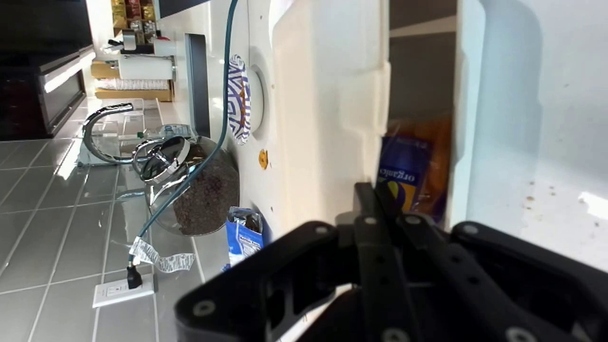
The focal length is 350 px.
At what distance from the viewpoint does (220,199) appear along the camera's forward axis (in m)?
0.801

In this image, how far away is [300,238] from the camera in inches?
4.49

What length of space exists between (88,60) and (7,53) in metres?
1.102

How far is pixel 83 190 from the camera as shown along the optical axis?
1227 millimetres

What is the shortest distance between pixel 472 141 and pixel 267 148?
1.321 ft

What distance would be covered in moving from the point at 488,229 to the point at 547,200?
0.272 ft

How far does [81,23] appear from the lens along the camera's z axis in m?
3.849

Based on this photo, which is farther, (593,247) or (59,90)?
(59,90)

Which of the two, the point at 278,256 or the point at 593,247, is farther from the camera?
the point at 593,247

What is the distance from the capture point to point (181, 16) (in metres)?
1.500

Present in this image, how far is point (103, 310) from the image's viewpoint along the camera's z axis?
0.694 metres

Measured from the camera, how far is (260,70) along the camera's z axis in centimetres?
56.7

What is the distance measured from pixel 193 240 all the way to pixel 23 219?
1.832 ft

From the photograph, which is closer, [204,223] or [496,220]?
[496,220]

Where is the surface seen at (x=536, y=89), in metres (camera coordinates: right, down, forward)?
(0.117, -0.042, 0.177)

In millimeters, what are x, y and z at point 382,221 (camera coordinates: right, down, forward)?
(28, 18, 127)

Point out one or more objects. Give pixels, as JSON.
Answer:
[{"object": "lid", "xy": [332, 109]}]

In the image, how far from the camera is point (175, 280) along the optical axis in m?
0.780
